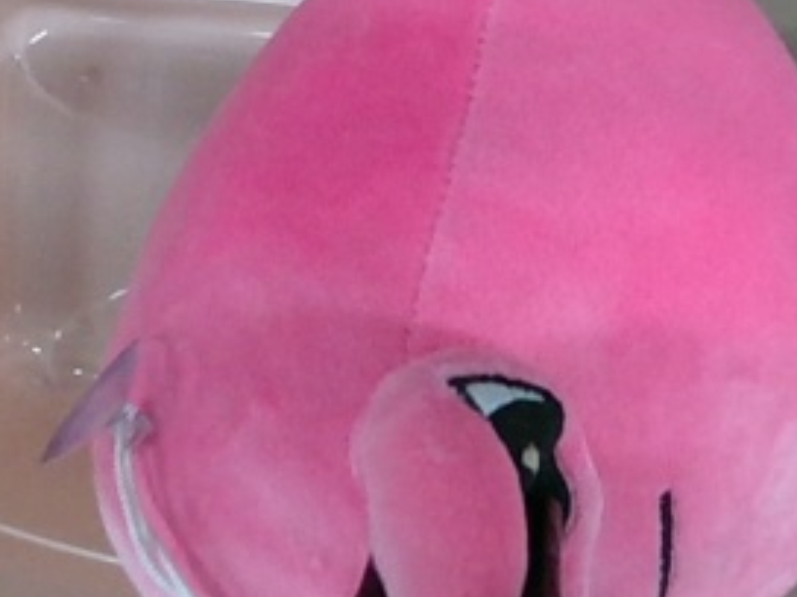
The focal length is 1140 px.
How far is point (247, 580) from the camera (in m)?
0.181
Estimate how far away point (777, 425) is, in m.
0.206
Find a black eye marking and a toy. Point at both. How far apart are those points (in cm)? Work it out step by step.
Black eye marking: at (666, 504), depth ≈ 19.7 cm
Toy: at (502, 250), depth ≈ 18.8 cm
Difference in the image plane ≈ 5.3 cm
Depth difference = 19.7 − 18.8 = 0.9 cm
Total distance = √(difference in the image plane² + depth difference²) = √(5.3² + 0.9²) = 5.4 cm
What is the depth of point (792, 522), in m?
0.208
